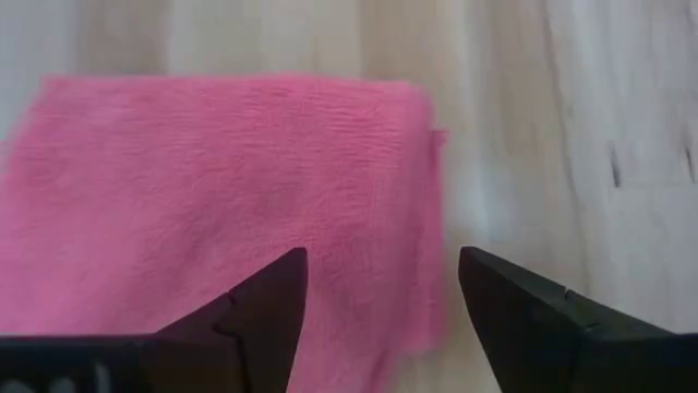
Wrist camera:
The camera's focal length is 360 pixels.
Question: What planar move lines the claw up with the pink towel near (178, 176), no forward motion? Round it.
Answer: It needs 3 inches to the left and 1 inch up.

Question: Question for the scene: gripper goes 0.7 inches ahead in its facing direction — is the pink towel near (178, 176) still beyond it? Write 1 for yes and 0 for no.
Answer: 1

